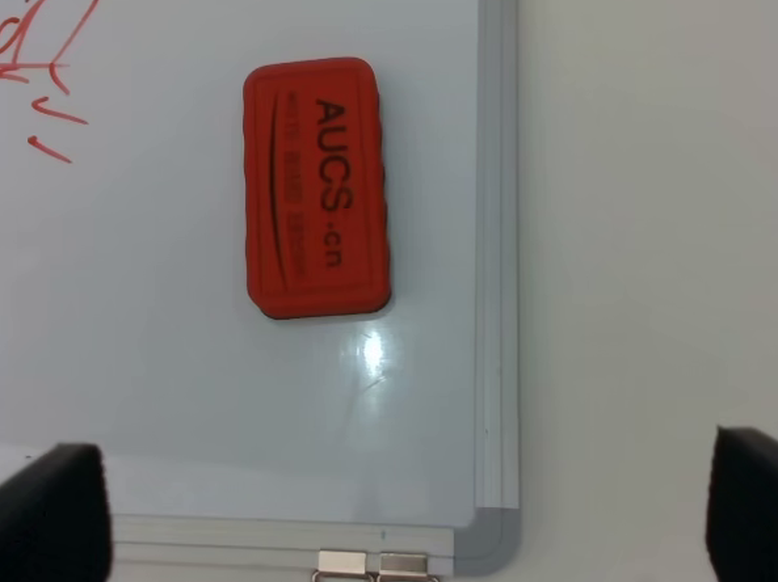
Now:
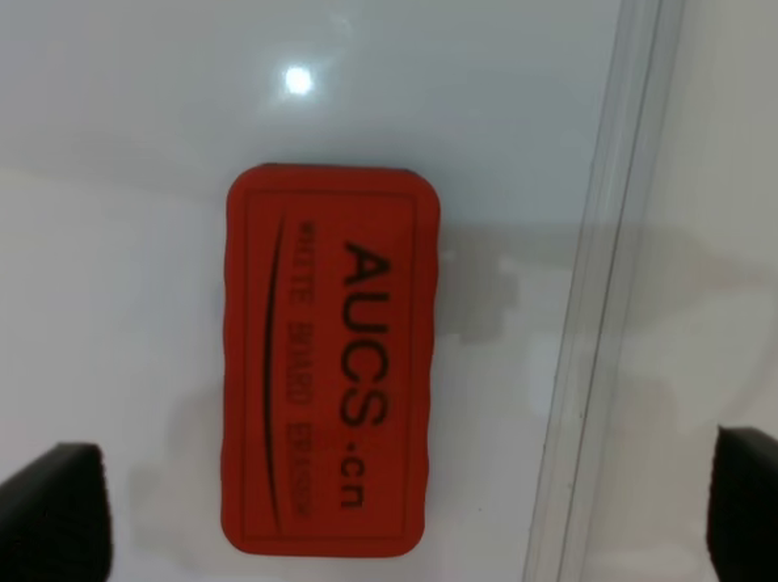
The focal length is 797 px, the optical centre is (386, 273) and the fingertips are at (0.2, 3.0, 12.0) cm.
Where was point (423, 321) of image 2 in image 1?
[369, 140]
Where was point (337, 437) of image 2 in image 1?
[320, 219]
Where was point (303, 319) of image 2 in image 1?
[293, 148]
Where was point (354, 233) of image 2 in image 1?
[321, 94]
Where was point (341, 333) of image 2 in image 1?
[318, 154]
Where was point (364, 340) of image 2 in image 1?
[332, 156]
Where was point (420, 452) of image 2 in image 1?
[377, 224]
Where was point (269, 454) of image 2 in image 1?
[275, 236]
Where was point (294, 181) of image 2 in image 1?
[282, 70]
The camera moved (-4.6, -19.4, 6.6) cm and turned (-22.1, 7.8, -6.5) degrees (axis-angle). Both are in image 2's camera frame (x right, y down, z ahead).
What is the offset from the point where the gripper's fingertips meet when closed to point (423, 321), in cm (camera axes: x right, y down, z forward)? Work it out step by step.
In image 1: (369, 140)
Lens distortion: small
With the camera's turn undone = (369, 140) rotated by (22.1, -7.8, 6.5) degrees = (284, -229)
Disparity in y = -229 - 321 = -550 px
Pixels from centre = -229 - 273 = -502 px
Depth = (focal length * move down - pixels from centre * move ahead) / disparity = (797 * (-19.4) - (-502) * 6.6) / (-550) = (-15461.8 - (-3313.2)) / (-550) = -12148.6 / (-550) = 22.1 cm
Right of the camera = (x - centre x) * depth / focal length = (423 - 386) * 22.1 / 797 = 1.0 cm
Down from the camera = (y - centre y) * depth / focal length = (321 - 273) * 22.1 / 797 = 1.3 cm
From the fingertips = (right, down, depth) - fingertips = (1.0, 1.3, 22.1) - (0.2, 3.0, 12.0) = (0.8, -1.7, 10.1) cm
Between the fingers? no
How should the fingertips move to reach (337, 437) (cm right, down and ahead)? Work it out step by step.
In image 1: (320, 219)
Lens distortion: small
With the camera's turn undone = (320, 219) rotated by (22.1, -7.8, 6.5) degrees = (220, -136)
Disparity in y = -136 - 437 = -573 px
Pixels from centre = -136 - 273 = -409 px
Depth = (focal length * move down - pixels from centre * move ahead) / disparity = (797 * (-19.4) - (-409) * 6.6) / (-573) = (-15461.8 - (-2699.4)) / (-573) = -12762.4 / (-573) = 22.3 cm
Right of the camera = (x - centre x) * depth / focal length = (337 - 386) * 22.3 / 797 = -1.4 cm
Down from the camera = (y - centre y) * depth / focal length = (437 - 273) * 22.3 / 797 = 4.6 cm
From the fingertips = (right, down, depth) - fingertips = (-1.4, 4.6, 22.3) - (0.2, 3.0, 12.0) = (-1.6, 1.6, 10.3) cm
Between the fingers? no
